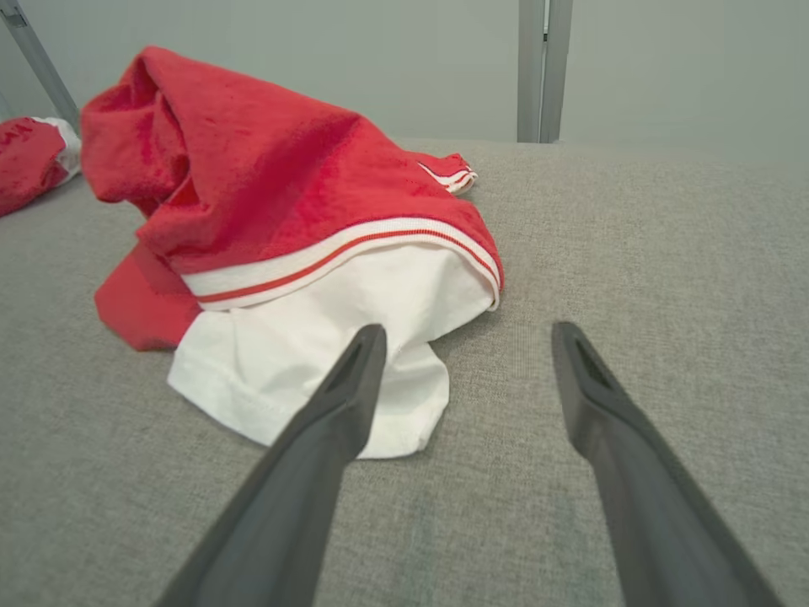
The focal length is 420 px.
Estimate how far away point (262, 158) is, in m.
0.181
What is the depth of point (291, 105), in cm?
19.8
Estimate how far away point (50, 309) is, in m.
0.234
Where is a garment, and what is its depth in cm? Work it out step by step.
Location: (309, 234)
Opposite edges: (217, 418), (326, 104)
Size in the image = √((326 - 217)² + (418 - 104)²) = 332 px
Physical size ≈ 15.5 cm
Depth = focal length × physical size / size in the image = 420 × 15.5 / 332 = 19.6 cm
